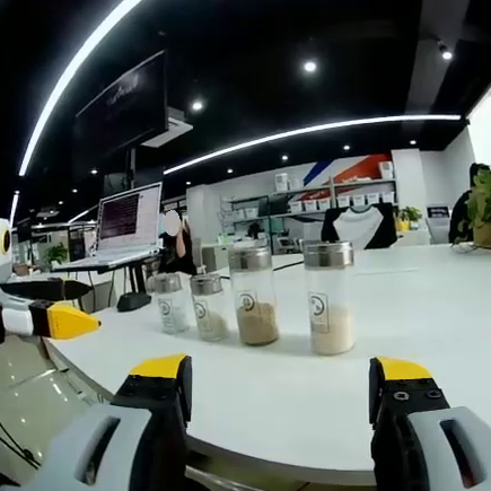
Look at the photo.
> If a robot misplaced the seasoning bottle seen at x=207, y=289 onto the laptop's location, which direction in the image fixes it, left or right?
right
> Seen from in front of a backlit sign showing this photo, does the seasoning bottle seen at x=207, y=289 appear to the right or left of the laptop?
right
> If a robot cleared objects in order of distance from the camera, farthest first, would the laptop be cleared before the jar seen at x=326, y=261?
yes
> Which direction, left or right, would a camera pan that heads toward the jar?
right
